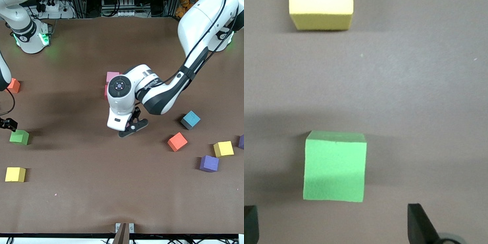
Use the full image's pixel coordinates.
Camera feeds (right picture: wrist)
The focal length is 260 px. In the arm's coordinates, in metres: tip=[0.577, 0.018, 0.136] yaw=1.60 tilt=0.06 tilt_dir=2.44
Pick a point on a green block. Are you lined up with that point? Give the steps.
Green block: at (336, 165)
Going straight down, the gripper lands at: (334, 168)
Gap right in the image ~ 0.002 m
Gap up in the image ~ 0.003 m
Image right, in the arm's axes = (cos(yaw), sin(yaw)) = (cos(1.60), sin(1.60)) = (-0.029, 1.000)
Image up, in the arm's axes = (-sin(yaw), cos(yaw)) = (-1.000, -0.029)
Move = gap right * image right + gap up * image up = 0.002 * (-0.029, 1.000) + 0.003 * (-1.000, -0.029) = (-0.003, 0.002) m
Goal = tip + move = (0.577, 0.018) + (-0.003, 0.002) = (0.574, 0.020) m
Distance to move = sqrt((-0.003)**2 + 0.002**2) = 0.004 m
Lined up (within 0.02 m)? 0.004 < 0.02, so yes
